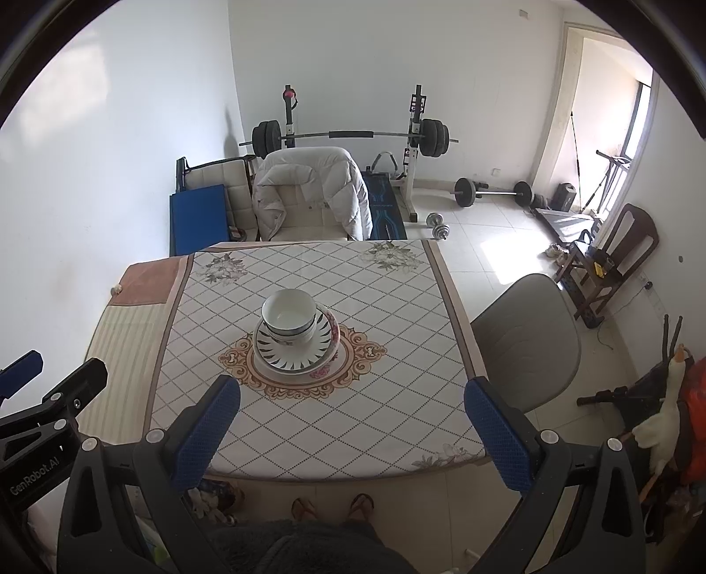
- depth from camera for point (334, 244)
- Approximately 88.0 cm.
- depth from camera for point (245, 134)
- Approximately 202.0 cm.
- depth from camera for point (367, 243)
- Approximately 88.7 cm.
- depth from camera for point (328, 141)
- Approximately 207.2 cm.
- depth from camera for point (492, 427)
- Approximately 9.0 cm.
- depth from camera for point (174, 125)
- Approximately 100.9 cm.
